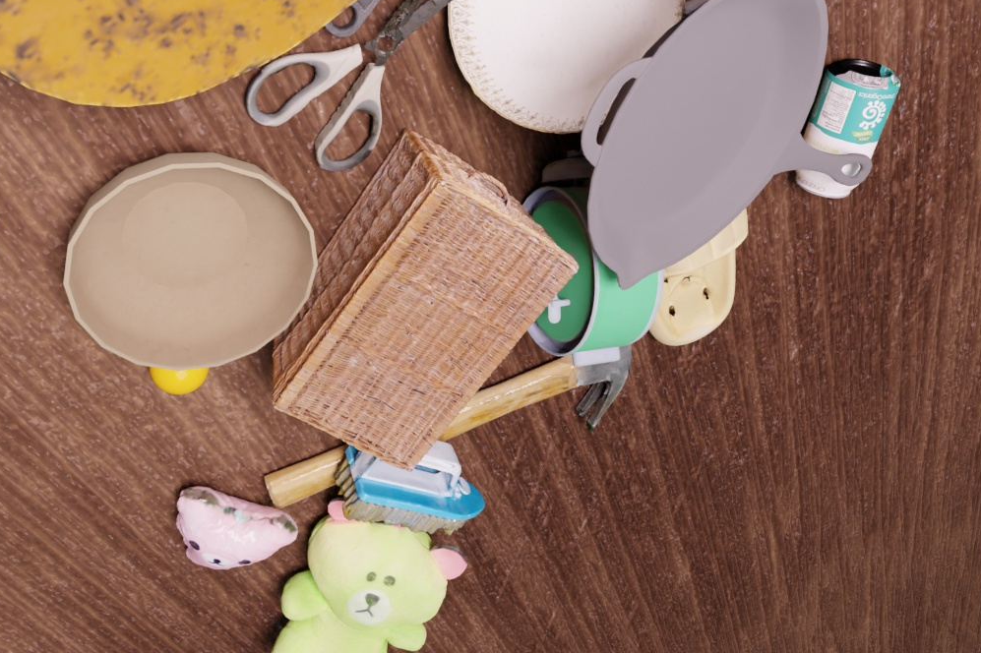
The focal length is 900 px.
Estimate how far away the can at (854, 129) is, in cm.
72.2
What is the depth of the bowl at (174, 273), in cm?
57.5
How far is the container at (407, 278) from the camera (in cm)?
61.1
